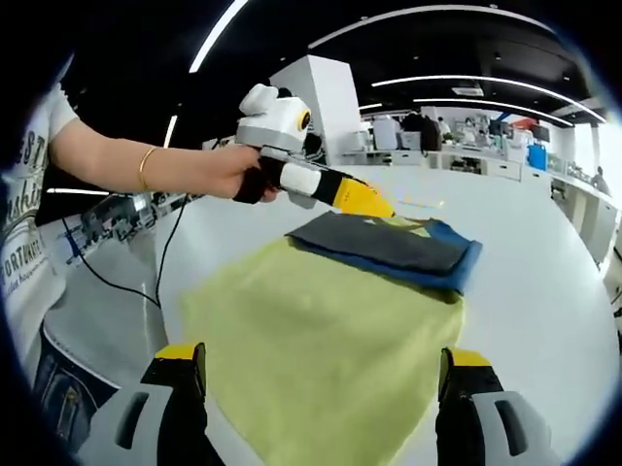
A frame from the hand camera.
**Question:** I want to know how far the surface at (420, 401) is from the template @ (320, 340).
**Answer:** 11.4 cm

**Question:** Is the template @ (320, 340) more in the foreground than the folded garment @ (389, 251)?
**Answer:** yep

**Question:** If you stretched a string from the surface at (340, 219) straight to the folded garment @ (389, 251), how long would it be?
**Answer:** 17.3 cm

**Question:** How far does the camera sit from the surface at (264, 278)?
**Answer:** 30.7 cm

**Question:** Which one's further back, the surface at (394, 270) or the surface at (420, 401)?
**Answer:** the surface at (394, 270)

